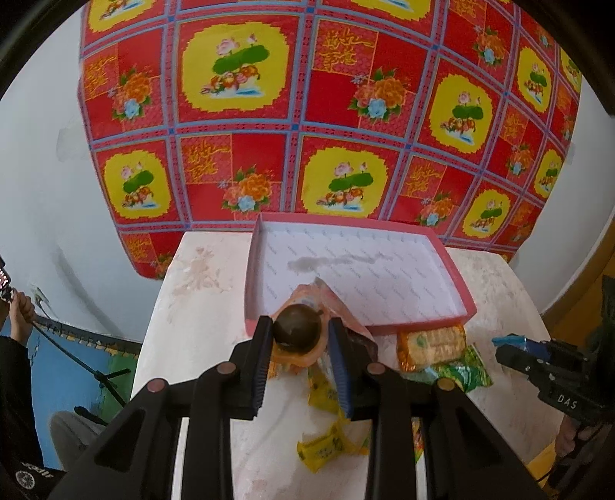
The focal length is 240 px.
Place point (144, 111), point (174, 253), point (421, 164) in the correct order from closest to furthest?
1. point (144, 111)
2. point (421, 164)
3. point (174, 253)

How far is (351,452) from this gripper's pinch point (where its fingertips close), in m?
0.130

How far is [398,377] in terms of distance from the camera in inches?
2.75

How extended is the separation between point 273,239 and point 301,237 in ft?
0.134

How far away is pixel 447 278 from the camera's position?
29.9 cm

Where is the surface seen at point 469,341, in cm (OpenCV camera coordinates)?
(22.6, 10.4, 23.6)

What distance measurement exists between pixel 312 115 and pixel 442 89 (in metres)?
0.174

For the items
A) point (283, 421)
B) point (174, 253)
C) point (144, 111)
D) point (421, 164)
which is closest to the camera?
point (283, 421)

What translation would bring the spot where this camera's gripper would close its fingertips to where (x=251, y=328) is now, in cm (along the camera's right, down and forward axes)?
(-4.3, 2.6, 7.8)

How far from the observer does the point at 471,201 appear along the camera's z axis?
31.2 cm

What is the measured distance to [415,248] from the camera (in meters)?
0.352

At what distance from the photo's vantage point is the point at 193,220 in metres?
0.318

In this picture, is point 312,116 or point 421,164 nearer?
point 312,116

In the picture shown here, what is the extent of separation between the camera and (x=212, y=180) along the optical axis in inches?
10.85

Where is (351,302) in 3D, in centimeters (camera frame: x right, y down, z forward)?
(6.2, 4.7, 26.5)

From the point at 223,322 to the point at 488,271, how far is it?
0.451 metres

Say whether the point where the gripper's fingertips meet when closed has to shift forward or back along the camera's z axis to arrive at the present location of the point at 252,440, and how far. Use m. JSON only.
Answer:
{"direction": "forward", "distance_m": 0.021}

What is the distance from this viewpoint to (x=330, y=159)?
27.1 centimetres

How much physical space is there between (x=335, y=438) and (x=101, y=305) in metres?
0.653

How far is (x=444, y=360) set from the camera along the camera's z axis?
0.651 feet

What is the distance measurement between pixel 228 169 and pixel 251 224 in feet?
0.303

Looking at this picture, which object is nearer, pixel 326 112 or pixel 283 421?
pixel 283 421

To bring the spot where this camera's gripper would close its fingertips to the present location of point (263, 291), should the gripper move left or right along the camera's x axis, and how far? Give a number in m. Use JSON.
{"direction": "left", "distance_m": 0.039}

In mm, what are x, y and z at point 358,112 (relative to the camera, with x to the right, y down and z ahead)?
(70, -172, 226)

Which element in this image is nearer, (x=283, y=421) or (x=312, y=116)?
(x=283, y=421)

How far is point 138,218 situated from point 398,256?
40.5cm

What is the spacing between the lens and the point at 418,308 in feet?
0.877
